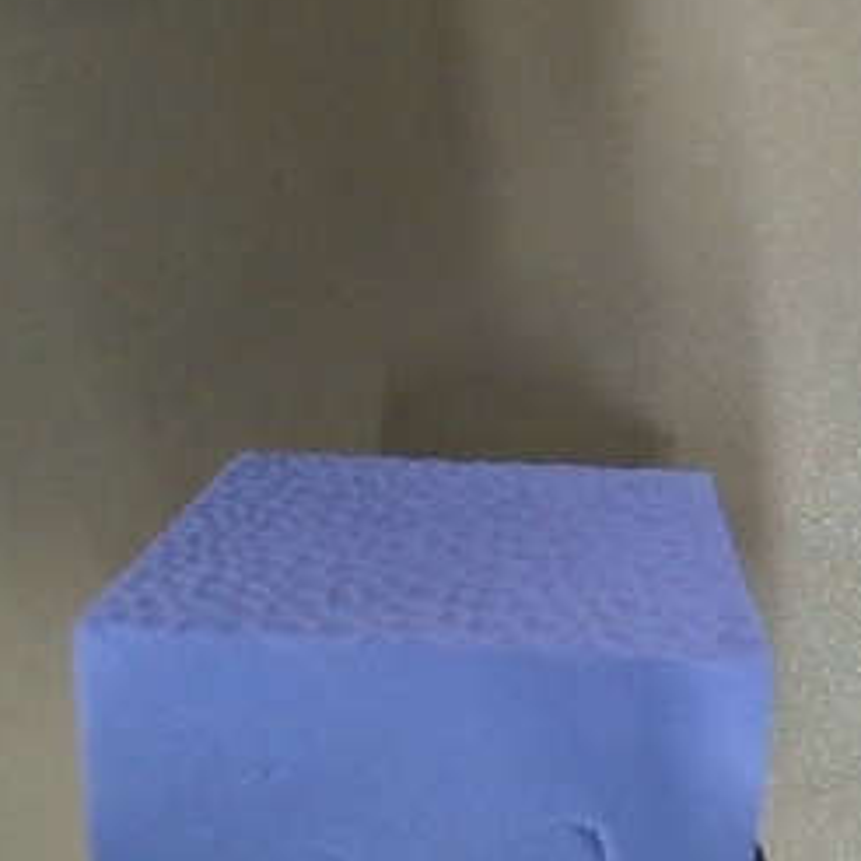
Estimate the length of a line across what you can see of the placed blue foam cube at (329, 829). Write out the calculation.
True size: about 5.6 cm
Opposite edges: (89, 829), (757, 829)
Apparent size = 757 - 89 = 668 px
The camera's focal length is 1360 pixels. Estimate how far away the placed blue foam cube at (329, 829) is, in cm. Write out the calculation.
Distance = focal length * true size / apparent size = 1360 * 5.6 / 668 = 11.4 cm
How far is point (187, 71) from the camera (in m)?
0.180
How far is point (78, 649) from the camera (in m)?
0.112
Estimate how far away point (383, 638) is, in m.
0.109
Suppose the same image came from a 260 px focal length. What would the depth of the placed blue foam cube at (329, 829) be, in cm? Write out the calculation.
Distance = focal length * true size / apparent size = 260 * 5.6 / 668 = 2.2 cm
